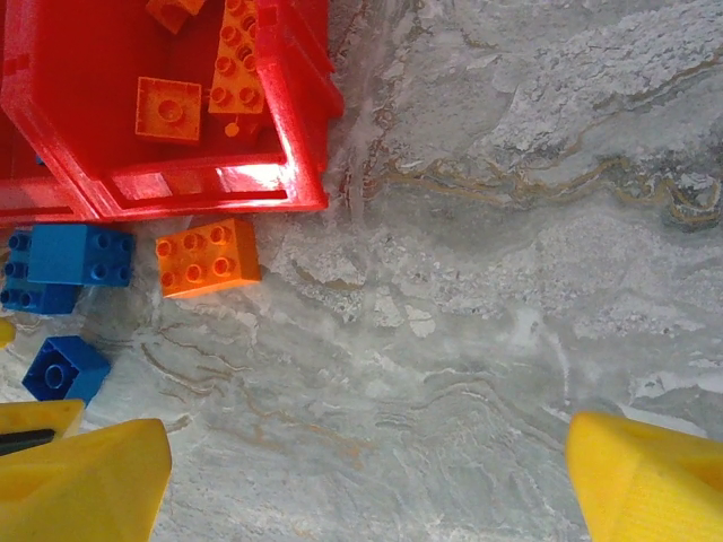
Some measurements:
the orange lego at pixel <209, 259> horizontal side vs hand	Left
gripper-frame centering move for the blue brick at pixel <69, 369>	Left by 16.2 centimeters / down by 7.9 centimeters
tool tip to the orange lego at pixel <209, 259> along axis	13.3 centimeters
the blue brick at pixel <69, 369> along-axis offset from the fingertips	12.5 centimeters
